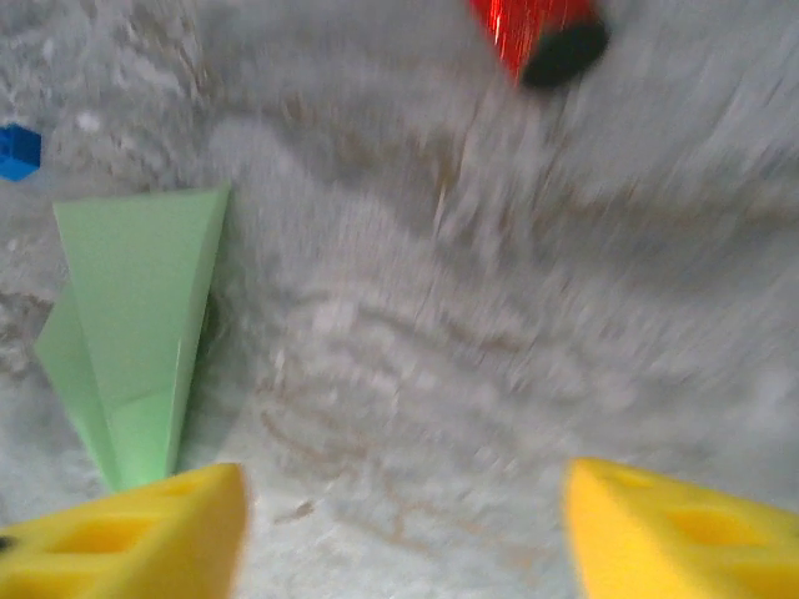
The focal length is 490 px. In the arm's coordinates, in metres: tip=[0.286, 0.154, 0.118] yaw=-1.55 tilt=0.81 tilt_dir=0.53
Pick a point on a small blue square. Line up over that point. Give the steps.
Small blue square: at (20, 144)
Where the gripper would land: (531, 451)
Gap right in the image: about -0.363 m
Gap up in the image: about 0.222 m
Image right, in the arm's axes = (cos(yaw), sin(yaw)) = (cos(-1.55), sin(-1.55)) = (0.021, -1.000)
Image up, in the arm's axes = (-sin(yaw), cos(yaw)) = (1.000, 0.021)
Move = gap right * image right + gap up * image up = -0.363 * (0.021, -1.000) + 0.222 * (1.000, 0.021) = (0.214, 0.368) m
Goal = tip + move = (0.286, 0.154) + (0.214, 0.368) = (0.500, 0.522) m
Distance to move = sqrt(0.214^2 + 0.368^2) = 0.426 m
Lined up to begin with (within 0.02 m)? 0.426 >= 0.02, so no
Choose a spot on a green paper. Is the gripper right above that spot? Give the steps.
Green paper: at (117, 342)
Where the gripper would land: (531, 451)
Gap right in the image: about -0.246 m
Gap up in the image: about 0.061 m
Image right, in the arm's axes = (cos(yaw), sin(yaw)) = (cos(-1.55), sin(-1.55)) = (0.021, -1.000)
Image up, in the arm's axes = (-sin(yaw), cos(yaw)) = (1.000, 0.021)
Move = gap right * image right + gap up * image up = -0.246 * (0.021, -1.000) + 0.061 * (1.000, 0.021) = (0.056, 0.247) m
Goal = tip + move = (0.286, 0.154) + (0.056, 0.247) = (0.342, 0.401) m
Distance to move = sqrt(0.056^2 + 0.247^2) = 0.253 m
Lined up (within 0.02 m)? 0.253 >= 0.02, so no
